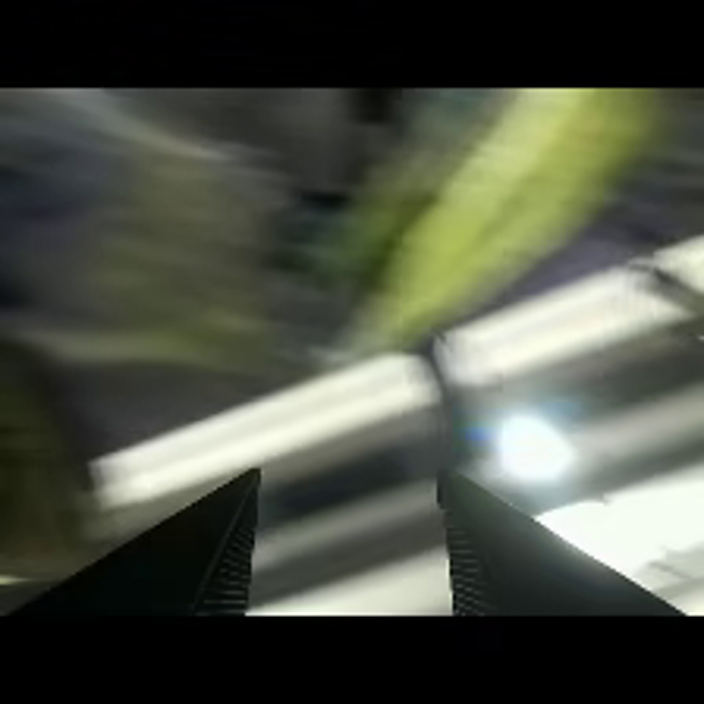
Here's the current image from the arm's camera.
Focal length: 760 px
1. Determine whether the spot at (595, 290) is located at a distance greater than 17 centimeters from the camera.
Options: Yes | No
Yes
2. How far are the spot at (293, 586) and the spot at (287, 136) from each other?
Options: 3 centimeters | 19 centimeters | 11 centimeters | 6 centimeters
19 centimeters
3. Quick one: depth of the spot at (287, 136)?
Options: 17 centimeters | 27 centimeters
27 centimeters
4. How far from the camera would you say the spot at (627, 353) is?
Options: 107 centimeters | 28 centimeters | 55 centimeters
28 centimeters
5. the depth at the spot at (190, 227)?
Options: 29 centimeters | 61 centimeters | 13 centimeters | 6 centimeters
29 centimeters
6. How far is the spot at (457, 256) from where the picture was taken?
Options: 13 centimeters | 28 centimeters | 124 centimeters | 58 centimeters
28 centimeters
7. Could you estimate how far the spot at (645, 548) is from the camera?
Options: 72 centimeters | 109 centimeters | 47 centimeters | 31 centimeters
31 centimeters
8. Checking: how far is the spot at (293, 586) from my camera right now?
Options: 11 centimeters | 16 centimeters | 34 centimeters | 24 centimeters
34 centimeters
